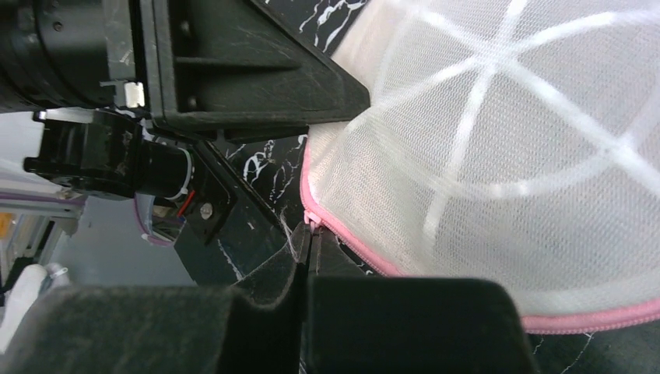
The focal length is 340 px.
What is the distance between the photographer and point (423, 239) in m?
0.112

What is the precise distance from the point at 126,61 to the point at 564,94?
149 millimetres

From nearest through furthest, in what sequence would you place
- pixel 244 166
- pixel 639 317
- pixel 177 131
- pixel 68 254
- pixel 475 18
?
pixel 639 317 → pixel 475 18 → pixel 177 131 → pixel 244 166 → pixel 68 254

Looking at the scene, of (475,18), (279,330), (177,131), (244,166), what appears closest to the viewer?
(279,330)

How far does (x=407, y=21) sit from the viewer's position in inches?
5.17

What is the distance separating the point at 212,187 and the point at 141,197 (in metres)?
0.172

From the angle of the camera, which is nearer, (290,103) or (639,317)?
(639,317)

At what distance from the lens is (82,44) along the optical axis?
0.454 feet

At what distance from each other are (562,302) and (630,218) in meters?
0.028

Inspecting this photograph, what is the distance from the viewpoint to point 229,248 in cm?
36.0

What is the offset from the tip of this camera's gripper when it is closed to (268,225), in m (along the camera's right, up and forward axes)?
(-0.053, -0.017, 0.183)

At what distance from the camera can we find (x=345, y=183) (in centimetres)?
13.0

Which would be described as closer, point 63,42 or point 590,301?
point 590,301

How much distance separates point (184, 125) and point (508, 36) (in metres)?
0.116

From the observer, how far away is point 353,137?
0.135m

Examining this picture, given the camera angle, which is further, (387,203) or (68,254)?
(68,254)

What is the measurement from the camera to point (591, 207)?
0.087 m

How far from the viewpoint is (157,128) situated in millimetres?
138

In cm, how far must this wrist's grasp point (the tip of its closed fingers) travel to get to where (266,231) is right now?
19.3

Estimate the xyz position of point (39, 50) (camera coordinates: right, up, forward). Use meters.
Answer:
(-0.120, 0.058, 0.138)

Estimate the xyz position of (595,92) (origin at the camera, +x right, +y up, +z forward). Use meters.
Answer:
(0.071, 0.026, 0.090)

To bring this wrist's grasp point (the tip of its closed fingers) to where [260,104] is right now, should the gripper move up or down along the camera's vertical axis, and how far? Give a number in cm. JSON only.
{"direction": "up", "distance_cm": 5.3}

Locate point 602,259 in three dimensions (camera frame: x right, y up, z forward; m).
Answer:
(0.070, -0.018, 0.086)

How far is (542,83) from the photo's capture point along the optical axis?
3.92 inches

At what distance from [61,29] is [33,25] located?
1.0 cm

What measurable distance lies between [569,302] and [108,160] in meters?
0.356

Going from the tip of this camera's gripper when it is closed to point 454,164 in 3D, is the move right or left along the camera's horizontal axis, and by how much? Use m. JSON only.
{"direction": "right", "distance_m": 0.048}
